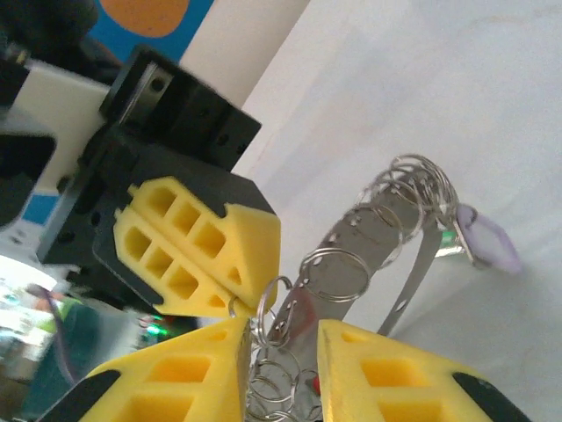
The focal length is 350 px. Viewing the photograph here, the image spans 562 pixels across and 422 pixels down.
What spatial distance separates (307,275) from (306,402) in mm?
42

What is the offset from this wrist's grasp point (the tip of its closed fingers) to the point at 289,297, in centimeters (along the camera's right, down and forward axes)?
(0.2, -0.4, 2.3)

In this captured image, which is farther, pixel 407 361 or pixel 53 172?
pixel 53 172

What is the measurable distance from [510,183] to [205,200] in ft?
0.591

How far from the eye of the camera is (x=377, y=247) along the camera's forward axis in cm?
12.0

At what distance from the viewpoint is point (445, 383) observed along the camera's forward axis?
0.061m

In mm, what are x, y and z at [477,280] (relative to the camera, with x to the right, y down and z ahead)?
(111, 39, 192)

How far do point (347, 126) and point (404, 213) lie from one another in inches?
9.87

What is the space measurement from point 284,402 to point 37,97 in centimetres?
13.3

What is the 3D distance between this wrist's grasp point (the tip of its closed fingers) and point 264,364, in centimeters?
2.6

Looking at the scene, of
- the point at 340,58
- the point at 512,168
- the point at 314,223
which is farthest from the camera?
the point at 340,58

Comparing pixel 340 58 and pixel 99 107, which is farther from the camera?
pixel 340 58

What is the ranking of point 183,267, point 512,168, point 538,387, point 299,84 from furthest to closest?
1. point 299,84
2. point 512,168
3. point 538,387
4. point 183,267

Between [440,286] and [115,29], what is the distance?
64.3 centimetres

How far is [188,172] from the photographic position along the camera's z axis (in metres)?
0.123

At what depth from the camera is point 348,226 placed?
12.0 cm

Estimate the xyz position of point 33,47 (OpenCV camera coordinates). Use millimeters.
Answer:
(-113, -75, 157)

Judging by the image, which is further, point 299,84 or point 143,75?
point 299,84

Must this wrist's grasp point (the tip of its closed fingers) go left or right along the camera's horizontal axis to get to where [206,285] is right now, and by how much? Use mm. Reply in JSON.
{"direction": "left", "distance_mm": 27}

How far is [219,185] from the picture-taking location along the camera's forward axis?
12.9cm

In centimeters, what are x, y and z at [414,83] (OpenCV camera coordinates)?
(11.9, -11.3, 30.3)

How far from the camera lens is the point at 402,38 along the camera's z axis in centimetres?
34.3

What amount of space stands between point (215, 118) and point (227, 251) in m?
0.071

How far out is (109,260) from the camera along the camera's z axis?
0.440 feet

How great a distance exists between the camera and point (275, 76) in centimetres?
58.2

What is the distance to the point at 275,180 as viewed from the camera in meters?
0.426

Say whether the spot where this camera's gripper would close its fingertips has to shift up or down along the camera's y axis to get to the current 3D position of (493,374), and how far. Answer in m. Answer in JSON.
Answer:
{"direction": "down", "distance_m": 0.047}
